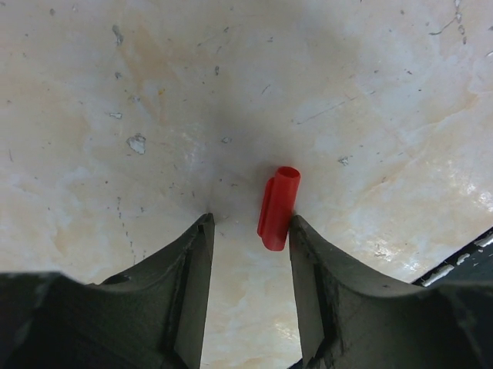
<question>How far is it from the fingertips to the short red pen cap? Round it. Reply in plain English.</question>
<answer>My estimate: 0.02 metres.</answer>
